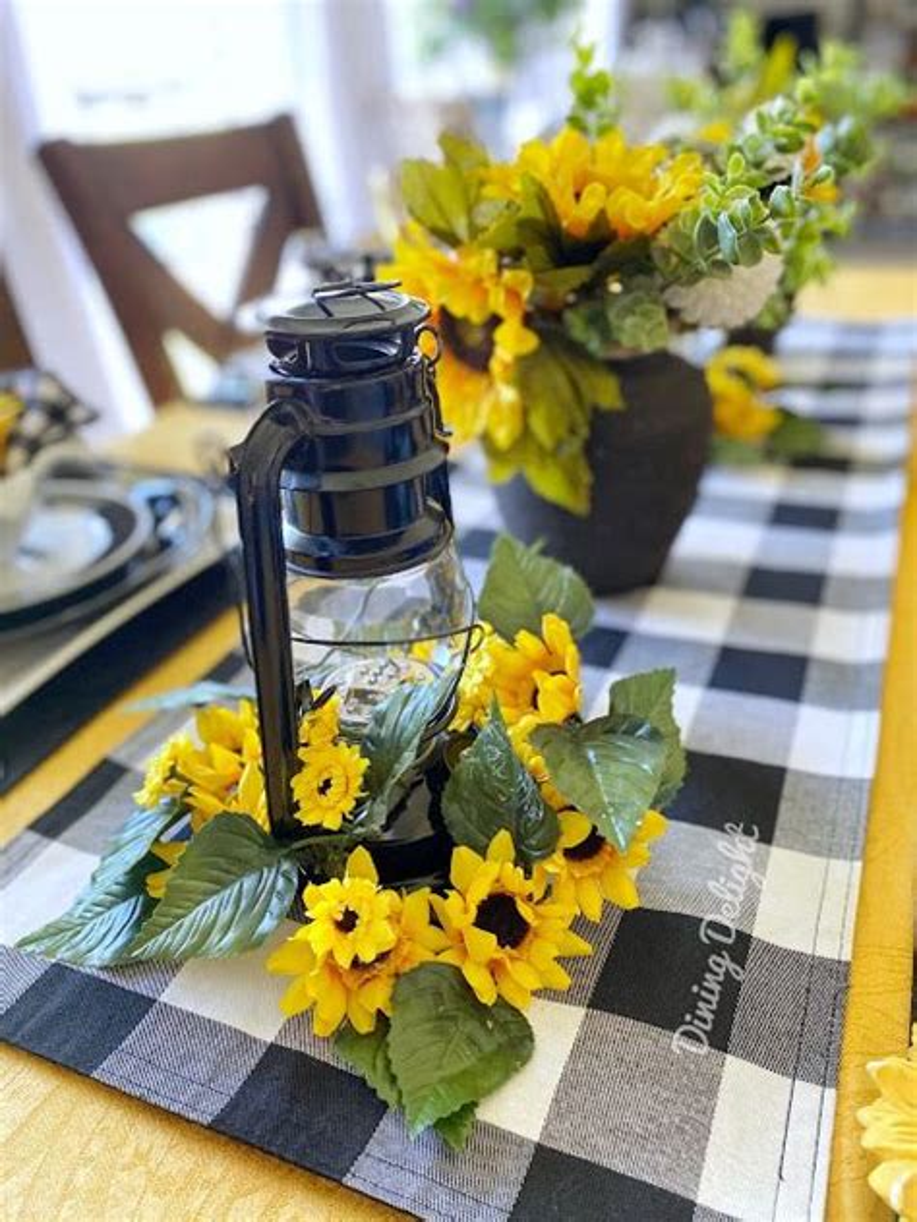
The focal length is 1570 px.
Operator: How far do you reckon the black metal lantern at (347, 519) is from the black planter pot at (627, 478)?
[A] 35 cm
[B] 19 cm
Robot: A
Operator: How far do you reckon the lantern handle at (269, 592) is from the lantern top cap at (351, 312)?
[A] 7 cm
[B] 21 cm
[C] 4 cm
[D] 12 cm
Robot: D
Operator: How far do you reckon the lantern glass globe at (380, 631) is from the artificial flower arrangement at (362, 931)?
[A] 8 cm
[B] 17 cm
Robot: B
Operator: How far do you reckon the spot at pixel (898, 838) is from the spot at pixel (360, 832)?
[A] 15 cm
[B] 28 cm
Robot: B
